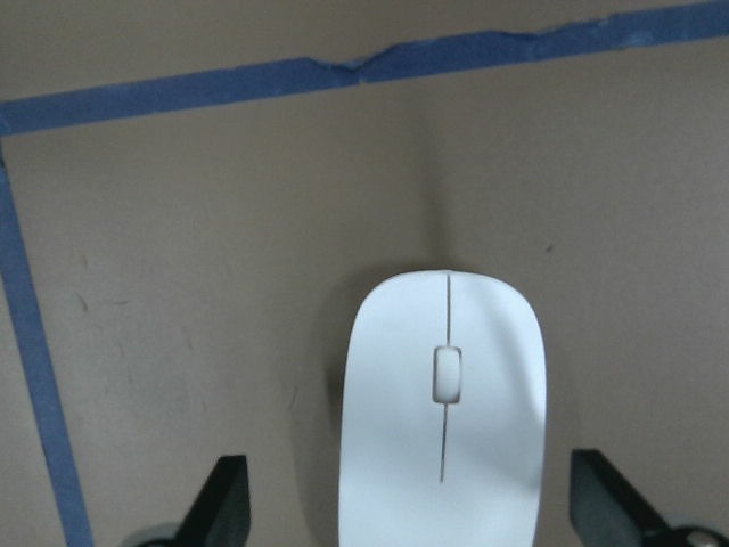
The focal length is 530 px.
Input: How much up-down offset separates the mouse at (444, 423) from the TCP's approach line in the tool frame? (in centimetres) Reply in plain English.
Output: About 1.6 centimeters up.
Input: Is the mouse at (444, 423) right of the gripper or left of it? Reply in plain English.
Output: Right.
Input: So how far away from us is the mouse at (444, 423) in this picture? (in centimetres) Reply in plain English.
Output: Its depth is about 15.0 centimeters.
